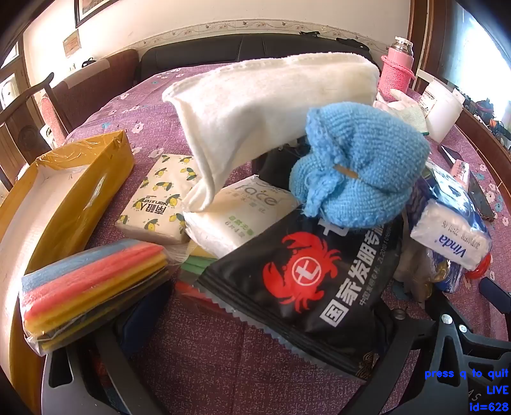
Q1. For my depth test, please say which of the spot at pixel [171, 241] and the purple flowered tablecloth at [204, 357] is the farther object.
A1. the spot at pixel [171, 241]

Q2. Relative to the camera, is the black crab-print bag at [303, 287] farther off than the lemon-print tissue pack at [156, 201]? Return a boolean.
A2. false

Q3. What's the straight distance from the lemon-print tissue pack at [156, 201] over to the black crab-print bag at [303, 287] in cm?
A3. 10.3 cm

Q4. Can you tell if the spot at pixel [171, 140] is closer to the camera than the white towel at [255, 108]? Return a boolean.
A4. false

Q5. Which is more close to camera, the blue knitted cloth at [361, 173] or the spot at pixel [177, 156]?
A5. the blue knitted cloth at [361, 173]

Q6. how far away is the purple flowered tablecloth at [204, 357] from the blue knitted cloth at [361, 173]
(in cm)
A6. 11.3 cm

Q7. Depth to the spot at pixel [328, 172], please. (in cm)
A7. 6.3 cm

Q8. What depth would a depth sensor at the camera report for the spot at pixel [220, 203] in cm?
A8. 9.7 cm

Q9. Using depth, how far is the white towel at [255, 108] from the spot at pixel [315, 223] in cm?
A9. 4.9 cm

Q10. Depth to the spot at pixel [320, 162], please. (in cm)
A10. 6.3 cm

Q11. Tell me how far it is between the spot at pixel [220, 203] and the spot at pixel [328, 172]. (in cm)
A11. 5.5 cm

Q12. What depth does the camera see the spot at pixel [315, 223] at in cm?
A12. 7.4 cm

